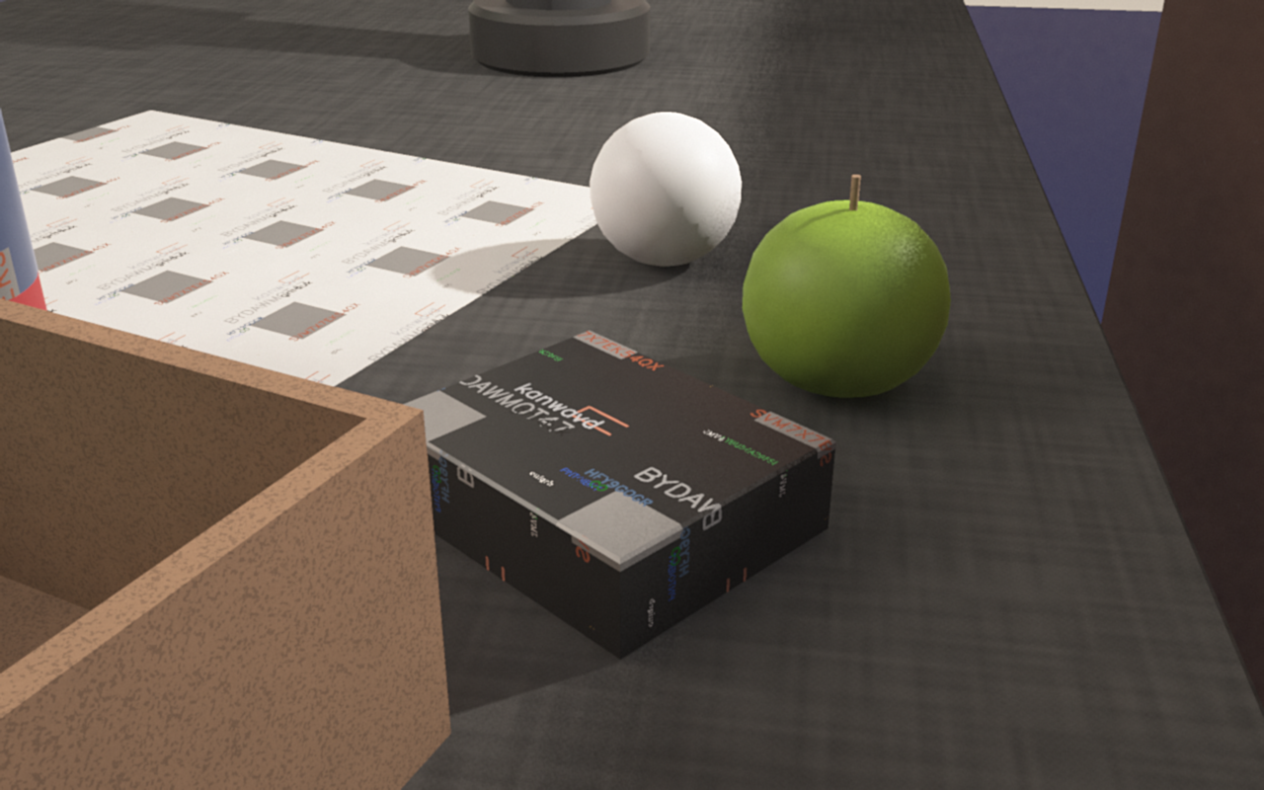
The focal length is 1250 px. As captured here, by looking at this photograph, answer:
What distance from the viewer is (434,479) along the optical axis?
309 millimetres

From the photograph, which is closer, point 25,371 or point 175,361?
point 175,361

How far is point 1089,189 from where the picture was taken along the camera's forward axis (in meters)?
2.772

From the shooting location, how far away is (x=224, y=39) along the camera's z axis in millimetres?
832

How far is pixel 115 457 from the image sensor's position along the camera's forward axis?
0.257m

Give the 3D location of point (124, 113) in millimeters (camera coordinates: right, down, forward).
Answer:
(-271, -151, 670)

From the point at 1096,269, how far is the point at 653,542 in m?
2.278

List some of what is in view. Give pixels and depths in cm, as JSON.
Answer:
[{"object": "ball", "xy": [665, 189], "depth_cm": 44.3}, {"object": "box", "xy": [618, 485], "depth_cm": 28.9}]

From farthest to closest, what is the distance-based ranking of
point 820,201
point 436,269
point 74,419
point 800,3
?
point 800,3
point 820,201
point 436,269
point 74,419

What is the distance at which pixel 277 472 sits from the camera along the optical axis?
0.771ft

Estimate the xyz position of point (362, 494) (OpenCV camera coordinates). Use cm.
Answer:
(-4.5, 1.7, 20.9)

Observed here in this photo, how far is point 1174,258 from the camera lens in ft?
4.109

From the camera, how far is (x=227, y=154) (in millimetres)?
604

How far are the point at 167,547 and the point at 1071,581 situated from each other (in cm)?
20.7

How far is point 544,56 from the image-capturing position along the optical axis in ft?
2.402

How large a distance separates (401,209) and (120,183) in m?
0.137

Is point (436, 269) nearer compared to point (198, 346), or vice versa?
point (198, 346)

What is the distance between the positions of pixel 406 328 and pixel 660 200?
10.0 centimetres
